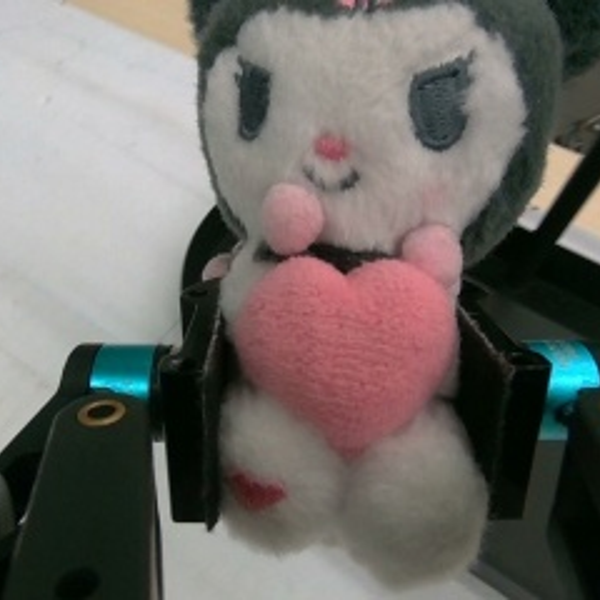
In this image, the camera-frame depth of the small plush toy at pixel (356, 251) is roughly 7.9 centimeters.
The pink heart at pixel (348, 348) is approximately 2.9 centimeters in width.
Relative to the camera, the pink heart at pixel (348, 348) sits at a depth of 7.2 centimeters.
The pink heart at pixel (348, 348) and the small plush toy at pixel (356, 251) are 1.5 centimeters apart.
